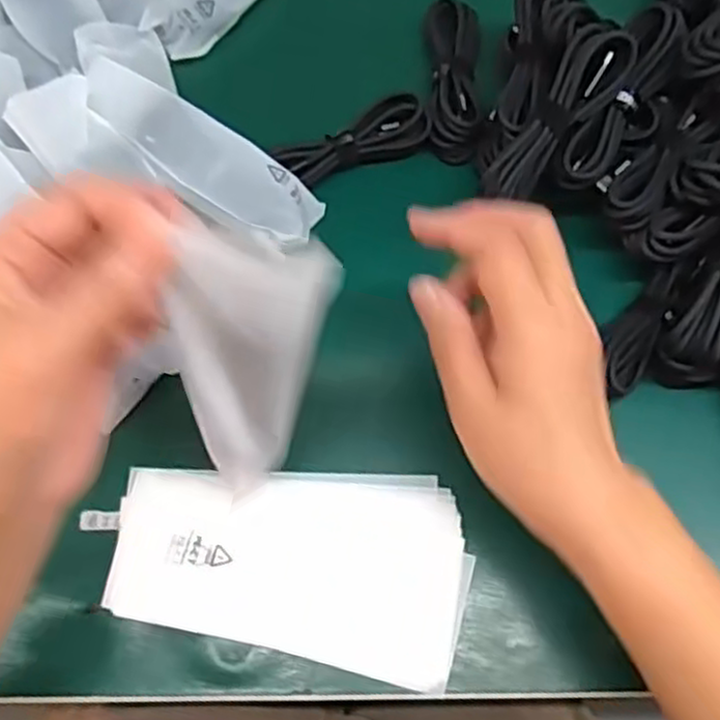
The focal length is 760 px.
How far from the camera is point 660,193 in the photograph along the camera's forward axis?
405mm

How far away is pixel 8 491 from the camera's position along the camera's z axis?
0.233 meters

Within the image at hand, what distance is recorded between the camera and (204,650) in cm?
36.4

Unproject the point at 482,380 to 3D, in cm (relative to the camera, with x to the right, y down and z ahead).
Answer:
(4.9, 0.8, 30.2)

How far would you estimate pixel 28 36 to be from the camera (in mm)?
461

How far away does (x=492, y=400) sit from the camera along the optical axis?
0.300 m

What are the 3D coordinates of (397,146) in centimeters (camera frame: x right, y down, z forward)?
(2.2, -12.7, 45.6)

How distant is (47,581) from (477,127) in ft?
1.139

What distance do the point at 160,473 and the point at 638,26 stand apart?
35.8cm

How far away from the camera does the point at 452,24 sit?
0.481m

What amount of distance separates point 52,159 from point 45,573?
217 mm

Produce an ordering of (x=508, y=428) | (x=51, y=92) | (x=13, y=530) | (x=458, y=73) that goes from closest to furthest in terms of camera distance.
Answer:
(x=13, y=530) < (x=508, y=428) < (x=51, y=92) < (x=458, y=73)

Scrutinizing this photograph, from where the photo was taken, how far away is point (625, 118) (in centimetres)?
41.3

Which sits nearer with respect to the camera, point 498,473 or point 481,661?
point 498,473

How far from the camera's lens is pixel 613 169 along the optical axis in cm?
41.5

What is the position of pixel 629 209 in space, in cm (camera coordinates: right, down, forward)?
(14.2, -7.9, 40.4)

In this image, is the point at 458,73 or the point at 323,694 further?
the point at 458,73

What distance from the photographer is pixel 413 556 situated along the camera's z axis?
0.380 m

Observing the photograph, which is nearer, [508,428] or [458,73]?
[508,428]

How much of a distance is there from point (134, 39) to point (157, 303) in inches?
11.36

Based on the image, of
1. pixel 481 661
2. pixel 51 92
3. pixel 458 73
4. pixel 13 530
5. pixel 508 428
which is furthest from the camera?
pixel 458 73

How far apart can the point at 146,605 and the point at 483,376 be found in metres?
0.201

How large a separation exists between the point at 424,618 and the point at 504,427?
125mm
